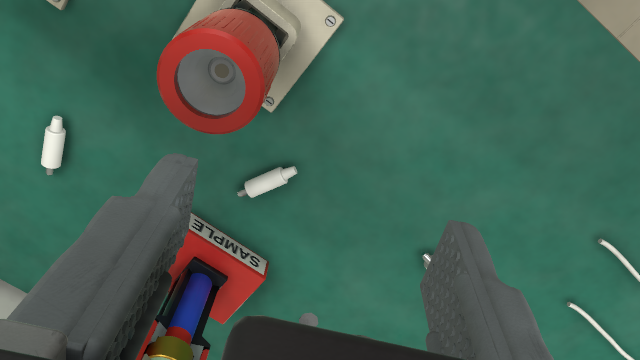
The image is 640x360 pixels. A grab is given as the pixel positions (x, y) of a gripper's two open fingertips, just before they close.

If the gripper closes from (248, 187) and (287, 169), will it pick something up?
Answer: No

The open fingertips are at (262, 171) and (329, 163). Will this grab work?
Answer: No

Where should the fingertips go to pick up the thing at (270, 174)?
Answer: [[254, 159], [279, 197]]

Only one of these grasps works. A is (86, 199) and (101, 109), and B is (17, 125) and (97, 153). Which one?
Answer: B

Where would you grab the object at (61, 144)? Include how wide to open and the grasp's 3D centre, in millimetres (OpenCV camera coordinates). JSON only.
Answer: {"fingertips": [[32, 135], [81, 152]], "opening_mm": 34, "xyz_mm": [-183, -25, 340]}

